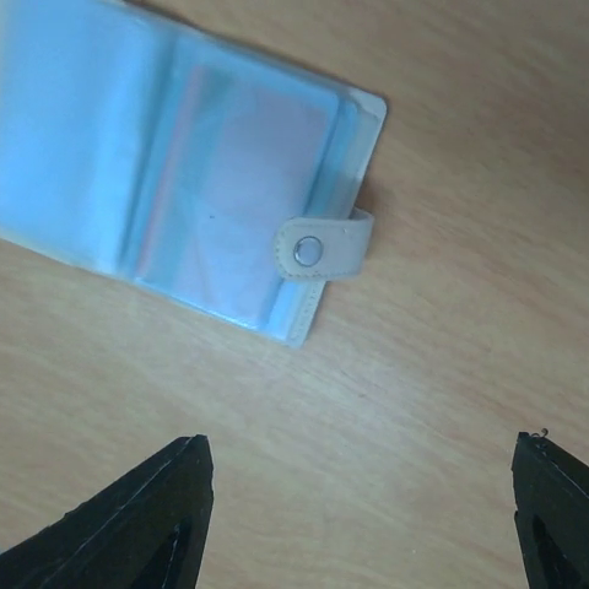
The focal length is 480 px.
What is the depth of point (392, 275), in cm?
19.7
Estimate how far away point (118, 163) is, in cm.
18.6
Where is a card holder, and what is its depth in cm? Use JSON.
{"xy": [147, 152], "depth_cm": 18.4}
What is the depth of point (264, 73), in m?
0.174
